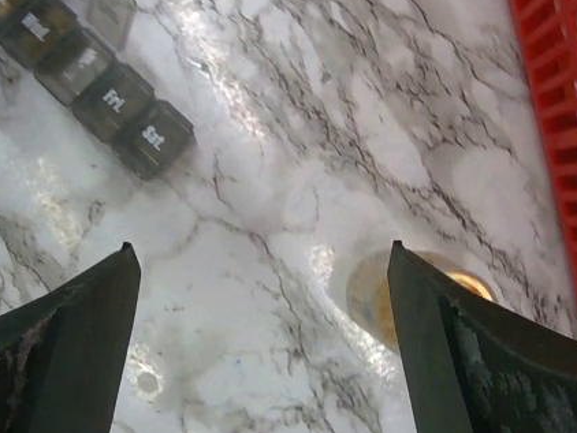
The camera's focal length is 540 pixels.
<question>How far away from the viewer does the spot at (328,216) sit? Roughly is fine.</question>
<answer>I'd say 308 millimetres.</answer>
<question>what depth is the spot at (454,63) at
Roughly is fine.</question>
<answer>It's 317 millimetres away.</answer>
<question>How far away does the spot at (244,365) sit from the point where this was shot? Roughly is fine.</question>
<answer>The camera is 302 millimetres from the spot at (244,365).</answer>
<question>what's the real distance the spot at (244,365) to the spot at (328,216)
Roughly is fine.</question>
<answer>It's about 96 millimetres.</answer>
<question>How far away from the viewer does the spot at (380,297) sit? Roughly is fine.</question>
<answer>Its depth is about 299 millimetres.</answer>
